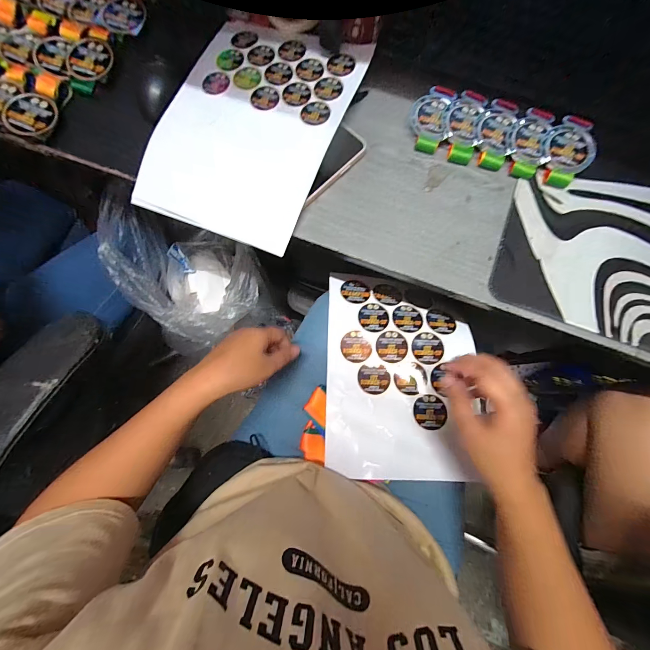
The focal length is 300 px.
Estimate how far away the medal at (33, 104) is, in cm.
39.5
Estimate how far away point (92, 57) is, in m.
0.406
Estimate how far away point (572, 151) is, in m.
0.368
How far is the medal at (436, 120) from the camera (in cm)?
39.7
